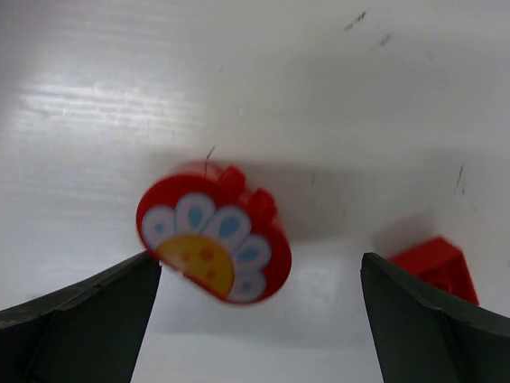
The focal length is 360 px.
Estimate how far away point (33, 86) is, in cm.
14.0
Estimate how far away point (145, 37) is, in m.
0.14
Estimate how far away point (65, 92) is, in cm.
14.1
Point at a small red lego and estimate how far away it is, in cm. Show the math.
Pixel: (213, 228)
Edge pixels: (153, 184), (288, 274)
Size in pixels = √((288 - 153)² + (274 - 184)²) = 162 px
Actual size ≈ 6.0 cm
Distance from the camera = focal length · actual size / size in pixels = 360 · 6.0 / 162 = 13.3 cm
